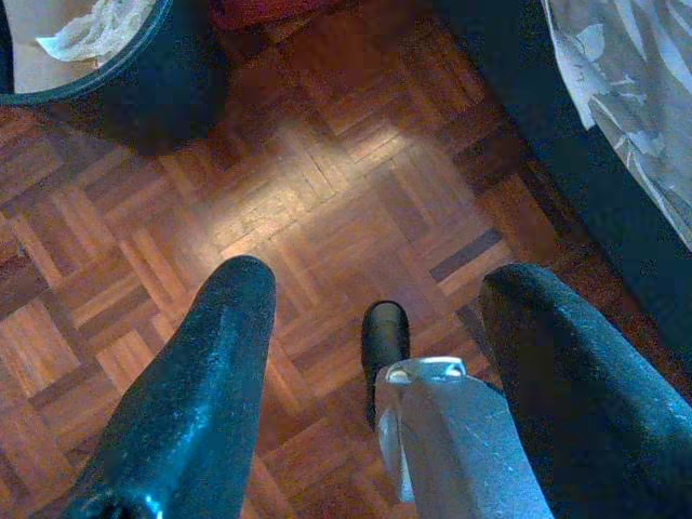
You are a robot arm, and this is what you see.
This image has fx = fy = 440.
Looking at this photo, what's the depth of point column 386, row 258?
~67.8cm.

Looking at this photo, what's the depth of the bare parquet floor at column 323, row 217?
~68.0cm.

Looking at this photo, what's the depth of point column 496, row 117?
~68.0cm.

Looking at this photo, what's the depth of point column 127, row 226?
~69.3cm.

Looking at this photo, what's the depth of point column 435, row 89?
~68.2cm.

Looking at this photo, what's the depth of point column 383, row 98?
~68.2cm.

